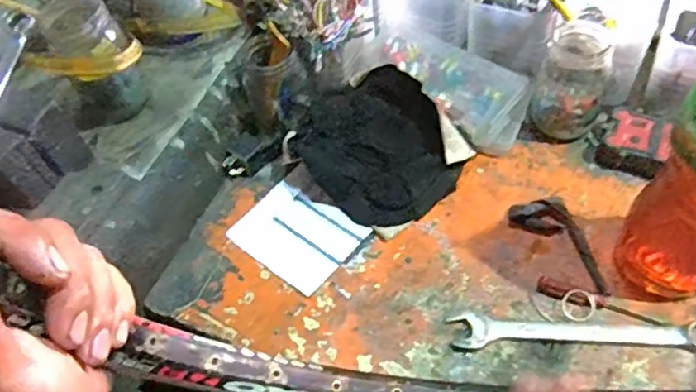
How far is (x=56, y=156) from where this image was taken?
0.484 metres

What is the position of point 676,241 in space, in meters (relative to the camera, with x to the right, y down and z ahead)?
(0.240, 0.033, 0.450)

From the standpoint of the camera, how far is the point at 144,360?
332mm

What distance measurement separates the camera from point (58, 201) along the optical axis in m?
0.501

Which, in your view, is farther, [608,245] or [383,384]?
[608,245]

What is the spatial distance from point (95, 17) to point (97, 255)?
27.2 cm

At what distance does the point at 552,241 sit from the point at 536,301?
5.9 cm

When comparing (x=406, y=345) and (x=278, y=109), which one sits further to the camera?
(x=278, y=109)

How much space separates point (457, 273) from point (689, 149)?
0.211 meters

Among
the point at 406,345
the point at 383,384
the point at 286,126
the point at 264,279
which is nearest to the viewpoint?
the point at 383,384

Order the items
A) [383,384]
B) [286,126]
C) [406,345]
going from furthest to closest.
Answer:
[286,126] → [406,345] → [383,384]

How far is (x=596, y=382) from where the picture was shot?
1.532ft

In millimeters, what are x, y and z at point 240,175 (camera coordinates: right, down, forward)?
(-109, -21, 625)

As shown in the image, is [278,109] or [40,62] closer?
[40,62]

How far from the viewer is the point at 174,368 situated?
0.348 meters

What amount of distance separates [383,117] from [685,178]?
0.928ft

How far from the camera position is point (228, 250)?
0.576m

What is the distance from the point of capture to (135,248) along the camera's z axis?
537mm

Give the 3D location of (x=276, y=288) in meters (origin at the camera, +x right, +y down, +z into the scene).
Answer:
(-0.064, 0.082, 0.549)

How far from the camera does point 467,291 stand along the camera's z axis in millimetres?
525

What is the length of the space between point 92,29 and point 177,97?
10.7cm

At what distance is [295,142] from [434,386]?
0.271 meters

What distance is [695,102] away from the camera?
0.371 m
